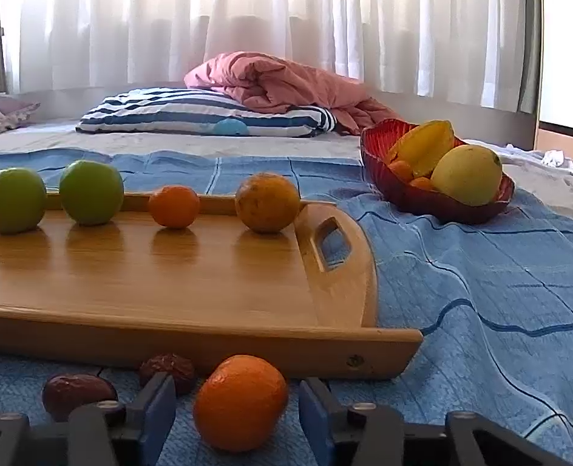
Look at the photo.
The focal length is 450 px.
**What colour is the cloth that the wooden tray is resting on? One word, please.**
Blue

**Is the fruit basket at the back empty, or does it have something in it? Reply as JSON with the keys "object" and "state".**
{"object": "fruit basket", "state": "has fruit in it"}

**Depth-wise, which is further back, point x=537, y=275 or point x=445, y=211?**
point x=445, y=211

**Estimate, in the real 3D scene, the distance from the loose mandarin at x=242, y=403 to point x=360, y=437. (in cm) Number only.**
6.7

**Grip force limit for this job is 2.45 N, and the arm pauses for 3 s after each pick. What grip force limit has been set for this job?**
2.45 N

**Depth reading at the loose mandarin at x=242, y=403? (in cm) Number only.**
14.4

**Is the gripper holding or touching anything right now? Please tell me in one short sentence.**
Its fingers are on either side of a small orange fruit, but it isn't clear whether they touch it.

